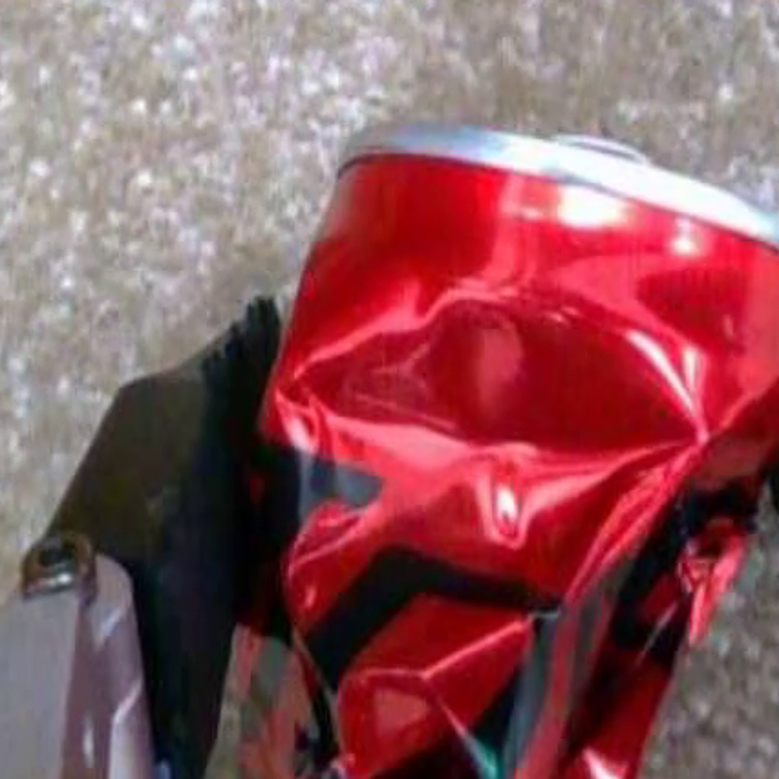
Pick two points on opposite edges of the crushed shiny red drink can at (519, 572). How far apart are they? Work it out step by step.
Real size ≈ 5.3 cm
Opposite edges: (260, 493), (702, 629)
Size in the image = √((702 - 260)² + (629 - 493)²) = 462 px
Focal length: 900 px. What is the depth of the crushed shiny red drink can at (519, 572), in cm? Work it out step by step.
Depth = focal length × real size / size in the image = 900 × 5.3 / 462 = 10.3 cm
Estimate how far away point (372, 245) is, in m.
0.10
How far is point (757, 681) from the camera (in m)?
0.12
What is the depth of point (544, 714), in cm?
9.5
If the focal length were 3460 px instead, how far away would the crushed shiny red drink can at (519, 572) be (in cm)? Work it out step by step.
Depth = focal length × real size / size in the image = 3460 × 5.3 / 462 = 39.7 cm
